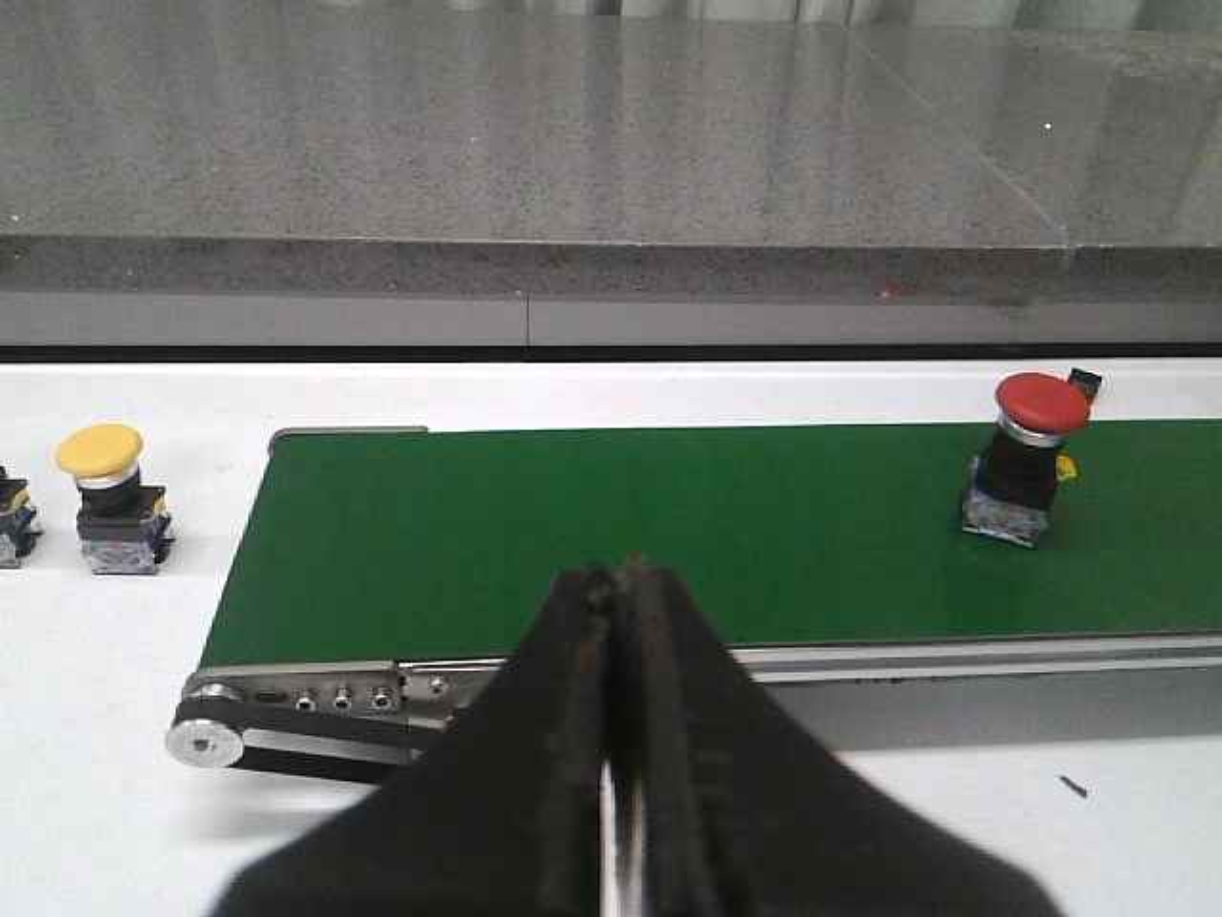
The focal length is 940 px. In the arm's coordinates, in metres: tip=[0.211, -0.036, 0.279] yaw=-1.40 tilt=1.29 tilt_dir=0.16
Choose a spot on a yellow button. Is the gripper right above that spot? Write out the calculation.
Yellow button: pixel (100, 449)
Spot straight below the gripper: below the picture
Error right in the picture ≈ -0.232 m
Error up in the picture ≈ 0.287 m
Picture right, in the arm's axes = (cos(yaw), sin(yaw)) = (cos(-1.40), sin(-1.40)) = (0.170, -0.985)
Picture up, in the arm's axes = (-sin(yaw), cos(yaw)) = (0.985, 0.170)
Move = error right * picture right + error up * picture up = -0.232 * (0.170, -0.985) + 0.287 * (0.985, 0.170) = (0.243, 0.277) m
Goal = tip + move = (0.211, -0.036) + (0.243, 0.277) = (0.454, 0.241) m
Length of the move = sqrt(0.243^2 + 0.277^2) = 0.368 m
Lined up (within 0.02 m)? 0.368 >= 0.02, so no
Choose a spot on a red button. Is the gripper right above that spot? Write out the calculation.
Red button: pixel (1041, 402)
Spot straight below the gripper: below the picture
Error right in the picture ≈ 0.201 m
Error up in the picture ≈ 0.269 m
Picture right, in the arm's axes = (cos(yaw), sin(yaw)) = (cos(-1.40), sin(-1.40)) = (0.170, -0.985)
Picture up, in the arm's axes = (-sin(yaw), cos(yaw)) = (0.985, 0.170)
Move = error right * picture right + error up * picture up = 0.201 * (0.170, -0.985) + 0.269 * (0.985, 0.170) = (0.299, -0.152) m
Goal = tip + move = (0.211, -0.036) + (0.299, -0.152) = (0.510, -0.188) m
Length of the move = sqrt(0.299^2 + (-0.152)^2) = 0.335 m
Lined up (within 0.02 m)? 0.335 >= 0.02, so no
